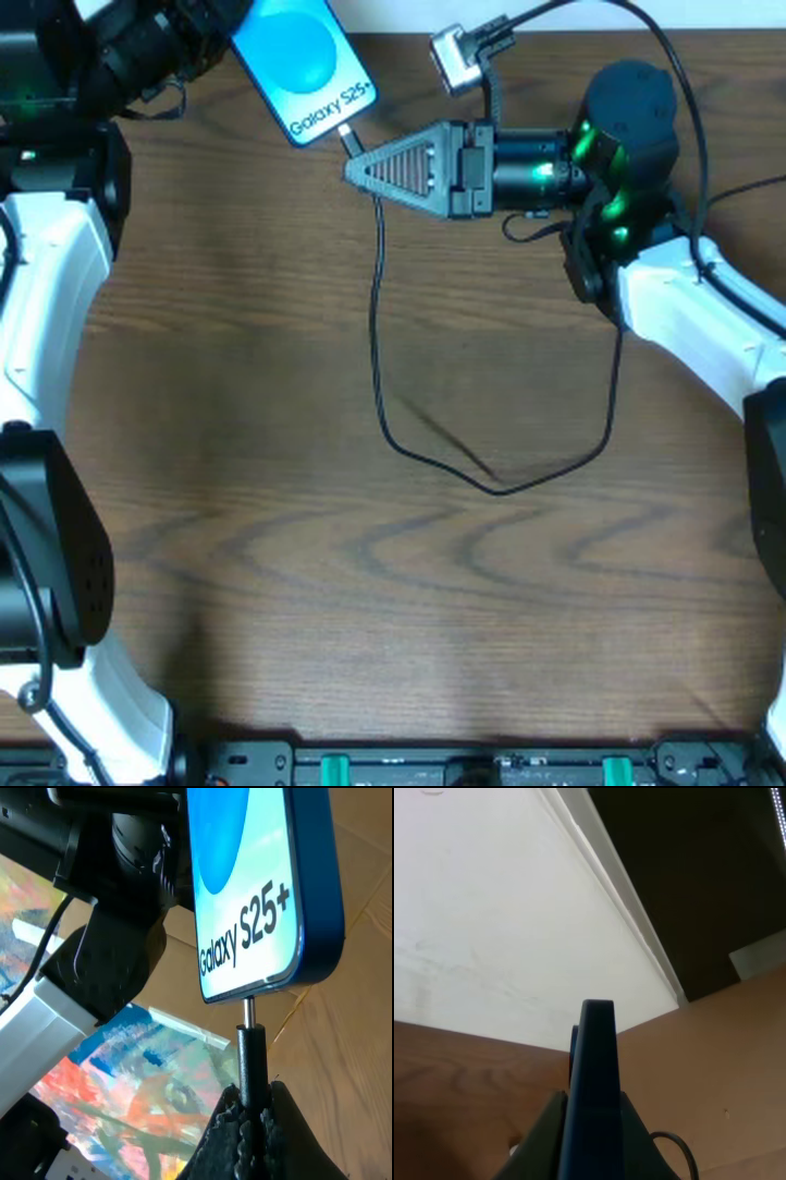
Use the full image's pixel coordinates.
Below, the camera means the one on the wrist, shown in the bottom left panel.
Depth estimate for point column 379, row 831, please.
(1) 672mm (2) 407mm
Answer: 1
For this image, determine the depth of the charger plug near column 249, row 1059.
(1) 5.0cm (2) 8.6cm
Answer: 2
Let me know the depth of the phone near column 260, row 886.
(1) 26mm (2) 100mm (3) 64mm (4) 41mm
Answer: 3
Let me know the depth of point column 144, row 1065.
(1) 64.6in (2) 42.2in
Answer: 2
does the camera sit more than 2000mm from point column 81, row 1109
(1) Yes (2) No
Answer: 2
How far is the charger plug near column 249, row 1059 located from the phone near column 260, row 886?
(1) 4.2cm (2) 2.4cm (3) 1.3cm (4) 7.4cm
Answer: 1
